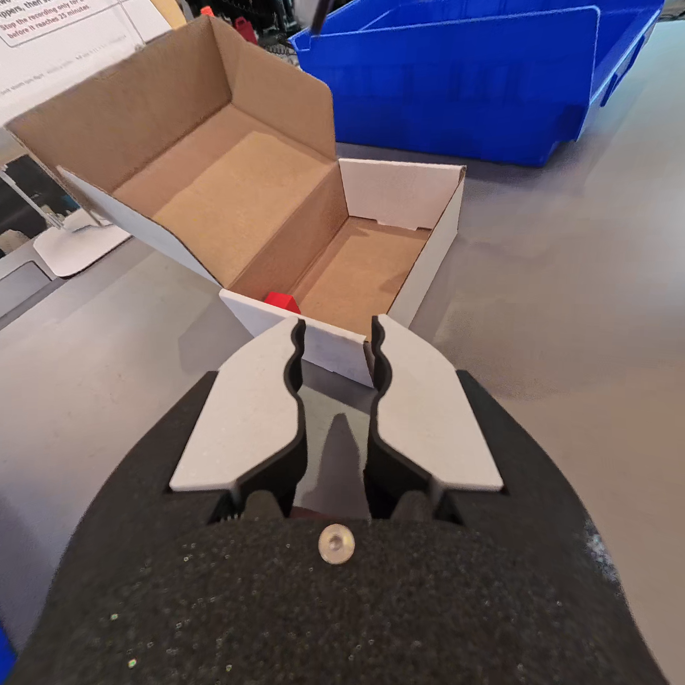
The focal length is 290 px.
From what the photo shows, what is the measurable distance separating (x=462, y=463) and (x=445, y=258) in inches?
7.71

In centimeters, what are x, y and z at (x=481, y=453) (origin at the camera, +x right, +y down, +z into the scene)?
(3.2, 2.6, 6.8)

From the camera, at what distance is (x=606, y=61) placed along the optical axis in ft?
0.797

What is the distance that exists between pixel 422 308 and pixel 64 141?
9.25 inches

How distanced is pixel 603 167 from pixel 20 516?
50.1cm

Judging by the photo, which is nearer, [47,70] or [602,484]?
[602,484]

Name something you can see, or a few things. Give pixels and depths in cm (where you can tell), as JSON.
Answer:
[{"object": "open white mailer box", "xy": [439, 249]}, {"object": "red cube", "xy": [281, 300]}, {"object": "printed sheet", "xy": [49, 37], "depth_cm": 25.4}, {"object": "large blue bin", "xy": [464, 86], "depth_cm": 24.7}]

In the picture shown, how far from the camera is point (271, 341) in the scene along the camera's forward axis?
0.349 ft

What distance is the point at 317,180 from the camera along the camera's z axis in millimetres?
228

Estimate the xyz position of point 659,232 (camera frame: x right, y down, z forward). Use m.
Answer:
(0.216, -0.076, 0.200)

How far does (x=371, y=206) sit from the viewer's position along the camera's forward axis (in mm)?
257

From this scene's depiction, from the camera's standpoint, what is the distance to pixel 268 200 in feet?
0.703

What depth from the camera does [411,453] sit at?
6.8 centimetres

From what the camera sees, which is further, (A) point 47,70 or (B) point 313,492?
(A) point 47,70

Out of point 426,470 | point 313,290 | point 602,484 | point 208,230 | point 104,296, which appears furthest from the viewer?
point 104,296

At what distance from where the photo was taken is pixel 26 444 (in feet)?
0.717

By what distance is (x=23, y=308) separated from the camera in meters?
0.323

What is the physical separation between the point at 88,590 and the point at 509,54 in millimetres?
344
